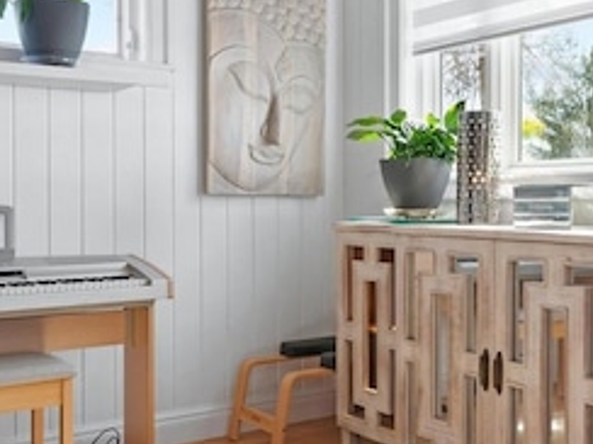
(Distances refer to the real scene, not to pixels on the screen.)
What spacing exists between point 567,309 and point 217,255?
5.58 feet

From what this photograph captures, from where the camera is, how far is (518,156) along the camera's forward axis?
11.1 feet

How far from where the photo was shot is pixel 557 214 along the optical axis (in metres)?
2.75

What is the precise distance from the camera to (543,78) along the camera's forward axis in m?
3.30

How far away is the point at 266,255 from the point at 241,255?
13 cm

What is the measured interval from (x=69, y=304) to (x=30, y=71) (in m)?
0.85

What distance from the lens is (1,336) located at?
9.96ft

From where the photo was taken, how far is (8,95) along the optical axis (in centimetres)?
320

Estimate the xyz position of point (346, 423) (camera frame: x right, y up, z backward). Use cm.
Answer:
(19, -78, -339)

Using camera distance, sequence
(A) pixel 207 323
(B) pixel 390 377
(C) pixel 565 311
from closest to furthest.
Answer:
(C) pixel 565 311
(B) pixel 390 377
(A) pixel 207 323

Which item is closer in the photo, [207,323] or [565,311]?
[565,311]

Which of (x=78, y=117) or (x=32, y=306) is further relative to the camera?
(x=78, y=117)

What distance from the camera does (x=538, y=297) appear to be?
2.56 meters

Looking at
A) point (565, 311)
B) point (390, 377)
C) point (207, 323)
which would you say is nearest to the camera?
point (565, 311)

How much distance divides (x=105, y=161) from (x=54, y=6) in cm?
67

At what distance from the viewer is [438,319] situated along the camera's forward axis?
9.66 feet

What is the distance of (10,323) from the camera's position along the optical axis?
3.04 meters

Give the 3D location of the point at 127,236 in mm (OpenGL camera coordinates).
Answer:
(-678, -56, -3491)

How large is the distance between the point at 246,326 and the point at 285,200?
59cm

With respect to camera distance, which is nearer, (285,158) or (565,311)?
(565,311)

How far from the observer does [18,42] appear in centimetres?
329

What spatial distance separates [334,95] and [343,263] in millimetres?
1042

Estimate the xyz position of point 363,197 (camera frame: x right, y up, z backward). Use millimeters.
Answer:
(309, 115, -3995)
